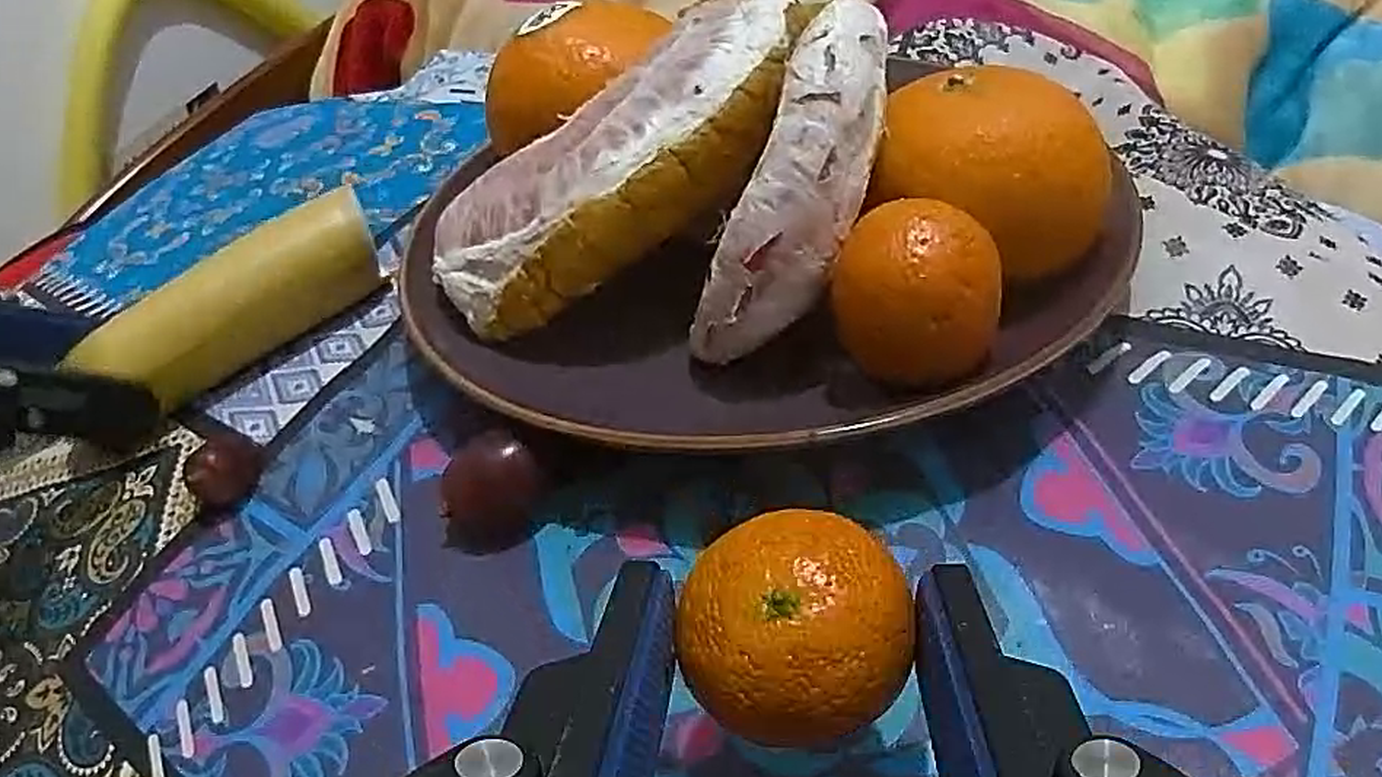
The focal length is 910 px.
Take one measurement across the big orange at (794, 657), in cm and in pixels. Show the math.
Real size ≈ 3.3 cm
Edges: (794, 509), (794, 748)
Size in pixels = 748 − 509 = 239 px
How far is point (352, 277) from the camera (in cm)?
23.9
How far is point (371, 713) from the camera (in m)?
0.147
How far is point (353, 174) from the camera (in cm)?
31.6
